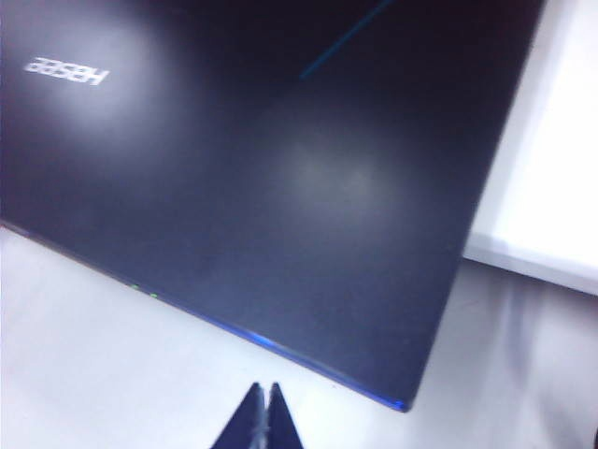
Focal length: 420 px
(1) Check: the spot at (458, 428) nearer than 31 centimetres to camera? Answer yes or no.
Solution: Yes
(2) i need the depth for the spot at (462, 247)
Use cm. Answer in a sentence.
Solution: Seen from the camera, the spot at (462, 247) lies at a depth of 11.4 centimetres.
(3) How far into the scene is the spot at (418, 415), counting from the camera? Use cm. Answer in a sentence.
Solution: The camera sees the spot at (418, 415) at a depth of 15.9 centimetres.
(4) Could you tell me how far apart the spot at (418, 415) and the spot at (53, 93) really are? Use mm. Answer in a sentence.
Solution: In the real scene, the spot at (418, 415) and the spot at (53, 93) are separated by 198 millimetres, point to point.
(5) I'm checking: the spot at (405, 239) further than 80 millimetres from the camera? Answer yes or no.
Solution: Yes
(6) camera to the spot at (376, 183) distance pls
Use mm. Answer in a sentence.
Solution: Along the camera's viewing axis, the spot at (376, 183) is 128 millimetres out.
